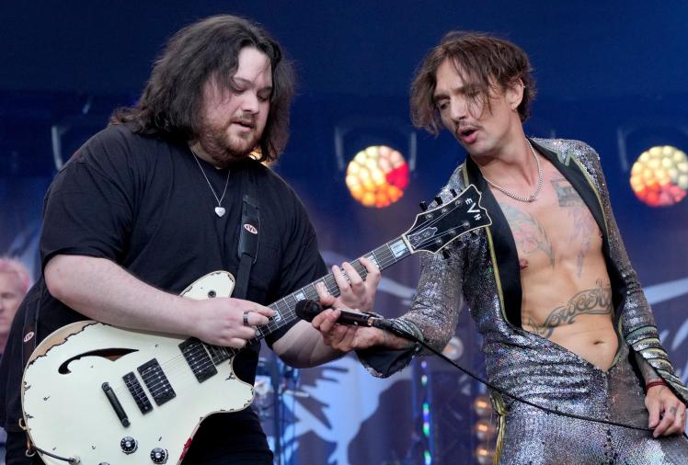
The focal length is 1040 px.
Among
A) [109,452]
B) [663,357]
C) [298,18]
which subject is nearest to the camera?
[109,452]

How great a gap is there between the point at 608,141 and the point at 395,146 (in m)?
1.58

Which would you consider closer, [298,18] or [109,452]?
[109,452]

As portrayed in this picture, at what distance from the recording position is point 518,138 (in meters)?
3.61

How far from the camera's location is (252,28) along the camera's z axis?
356 cm

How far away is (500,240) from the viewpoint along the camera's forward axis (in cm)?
341

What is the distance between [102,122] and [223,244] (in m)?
4.42

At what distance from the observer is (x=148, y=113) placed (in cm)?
342

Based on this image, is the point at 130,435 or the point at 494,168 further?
the point at 494,168

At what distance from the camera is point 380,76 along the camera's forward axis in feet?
25.0

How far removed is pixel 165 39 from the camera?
7.44 m

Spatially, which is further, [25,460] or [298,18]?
[298,18]

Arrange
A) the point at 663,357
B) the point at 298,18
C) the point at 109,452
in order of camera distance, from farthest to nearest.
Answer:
the point at 298,18 → the point at 663,357 → the point at 109,452

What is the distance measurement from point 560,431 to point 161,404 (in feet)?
4.02

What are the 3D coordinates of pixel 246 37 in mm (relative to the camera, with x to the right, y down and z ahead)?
(-327, -658, 3505)

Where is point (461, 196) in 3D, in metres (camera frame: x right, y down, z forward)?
(0.38, -0.12, 3.41)

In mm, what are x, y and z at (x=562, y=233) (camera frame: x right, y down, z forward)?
(723, 5, 3461)

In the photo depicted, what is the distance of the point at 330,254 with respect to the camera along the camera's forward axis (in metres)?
7.52

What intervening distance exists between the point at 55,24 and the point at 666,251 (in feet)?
15.5

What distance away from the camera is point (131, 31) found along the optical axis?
7425 millimetres

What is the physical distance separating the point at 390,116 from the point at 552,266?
173 inches

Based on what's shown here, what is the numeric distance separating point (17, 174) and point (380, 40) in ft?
9.08

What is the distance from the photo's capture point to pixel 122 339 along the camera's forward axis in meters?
3.04
